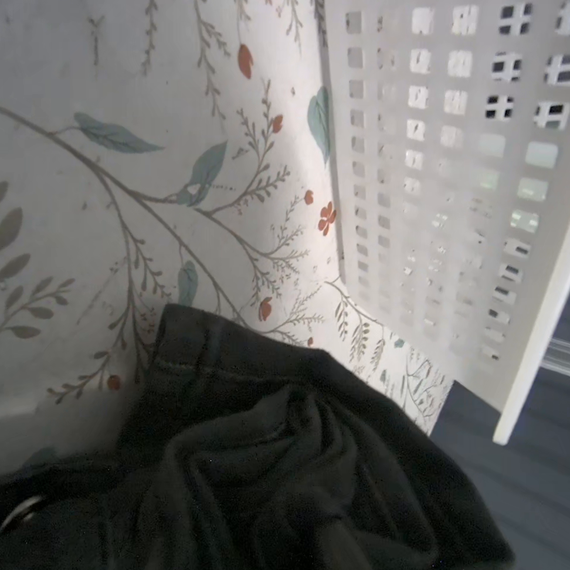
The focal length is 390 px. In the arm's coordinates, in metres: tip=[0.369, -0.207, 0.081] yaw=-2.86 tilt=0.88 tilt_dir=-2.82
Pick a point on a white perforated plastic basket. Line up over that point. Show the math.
White perforated plastic basket: at (494, 67)
Going straight down, the gripper lands at: (92, 423)
Gap right in the image ≈ 0.102 m
Gap up in the image ≈ 0.100 m
Image right, in the arm's axes = (cos(yaw), sin(yaw)) = (cos(-2.86), sin(-2.86)) = (-0.961, -0.278)
Image up, in the arm's axes = (-sin(yaw), cos(yaw)) = (0.278, -0.961)
Move = gap right × image right + gap up × image up = 0.102 × (-0.961, -0.278) + 0.100 × (0.278, -0.961) = (-0.070, -0.124) m
Goal = tip + move = (0.369, -0.207) + (-0.070, -0.124) = (0.299, -0.331) m
Distance to move = √((-0.070)² + (-0.124)²) = 0.142 m
Already lined up (within 0.02 m)? 0.142 ≥ 0.02, so no
